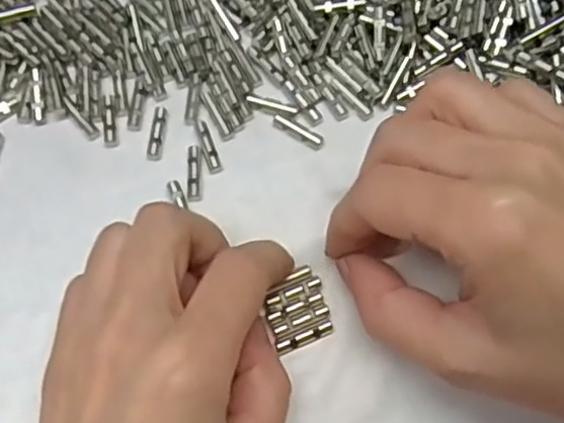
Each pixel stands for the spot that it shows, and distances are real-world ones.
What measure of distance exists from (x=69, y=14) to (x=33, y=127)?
0.159ft

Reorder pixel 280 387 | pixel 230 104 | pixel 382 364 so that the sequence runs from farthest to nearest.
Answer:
pixel 230 104, pixel 382 364, pixel 280 387

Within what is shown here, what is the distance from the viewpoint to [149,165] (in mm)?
247

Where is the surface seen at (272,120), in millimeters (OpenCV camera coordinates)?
(-4, -34, 255)

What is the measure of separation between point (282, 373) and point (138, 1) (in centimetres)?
15.7

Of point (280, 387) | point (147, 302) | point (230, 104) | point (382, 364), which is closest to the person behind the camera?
point (147, 302)

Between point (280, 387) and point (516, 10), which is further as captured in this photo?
point (516, 10)

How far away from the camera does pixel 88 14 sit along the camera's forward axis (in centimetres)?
26.2

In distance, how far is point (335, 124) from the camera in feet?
0.841

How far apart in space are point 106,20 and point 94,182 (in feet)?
0.216

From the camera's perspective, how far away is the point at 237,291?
0.606ft

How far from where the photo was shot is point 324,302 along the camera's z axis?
22.9 centimetres

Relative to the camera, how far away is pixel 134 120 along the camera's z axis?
25.2 cm

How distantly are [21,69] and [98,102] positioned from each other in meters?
0.033

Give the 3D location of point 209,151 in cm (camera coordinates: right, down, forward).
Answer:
(-2.7, -2.2, 24.7)

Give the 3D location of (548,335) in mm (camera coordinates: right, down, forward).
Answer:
(66, 31, 175)

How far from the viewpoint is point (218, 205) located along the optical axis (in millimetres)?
244

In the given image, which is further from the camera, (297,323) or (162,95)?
(162,95)

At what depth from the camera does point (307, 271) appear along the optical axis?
9.13 inches

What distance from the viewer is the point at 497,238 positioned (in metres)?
0.170

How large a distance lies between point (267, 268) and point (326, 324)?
0.039m

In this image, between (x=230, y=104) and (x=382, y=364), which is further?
(x=230, y=104)
